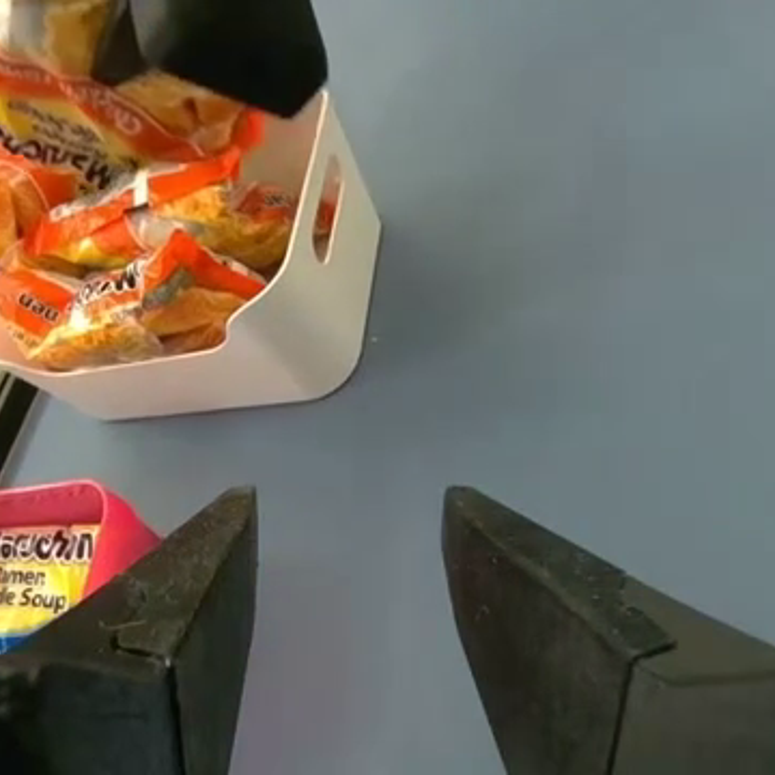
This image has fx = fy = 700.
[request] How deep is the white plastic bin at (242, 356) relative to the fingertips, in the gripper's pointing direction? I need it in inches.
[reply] Something like 8 inches.
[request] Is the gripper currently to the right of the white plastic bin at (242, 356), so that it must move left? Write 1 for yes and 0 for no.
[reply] 1
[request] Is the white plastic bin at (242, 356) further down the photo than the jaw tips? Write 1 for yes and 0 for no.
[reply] 0.
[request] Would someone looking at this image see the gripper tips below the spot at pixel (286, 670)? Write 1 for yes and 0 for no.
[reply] 0.
